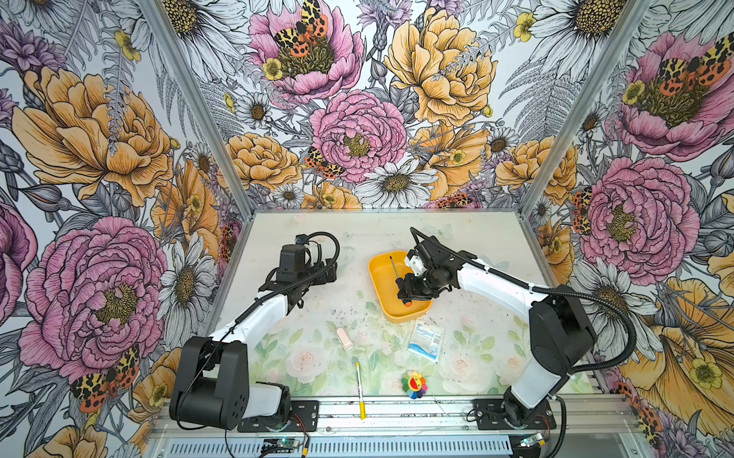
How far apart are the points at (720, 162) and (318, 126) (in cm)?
99.7
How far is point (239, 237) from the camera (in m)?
1.214
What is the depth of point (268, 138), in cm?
101.9
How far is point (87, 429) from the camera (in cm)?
57.1
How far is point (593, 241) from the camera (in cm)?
89.7
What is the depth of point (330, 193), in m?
1.215
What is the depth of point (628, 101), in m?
0.774
